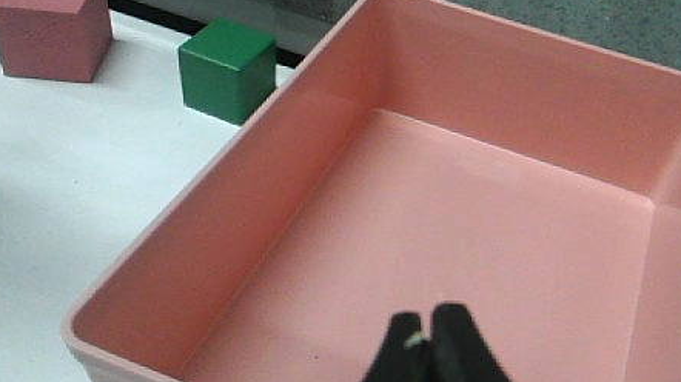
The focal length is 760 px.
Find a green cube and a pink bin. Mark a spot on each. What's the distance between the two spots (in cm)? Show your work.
Green cube: at (230, 60), depth ≈ 51.2 cm
Pink bin: at (510, 170), depth ≈ 53.3 cm
Offset in the image plane ≈ 20.5 cm
Depth offset = 53.3 - 51.2 = 2.1 cm
Total distance = √(offset in the image plane² + depth offset²) = √(20.5² + 2.1²) = 20.6 cm
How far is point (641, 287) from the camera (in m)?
0.47
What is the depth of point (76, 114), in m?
0.52
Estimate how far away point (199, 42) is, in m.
0.52
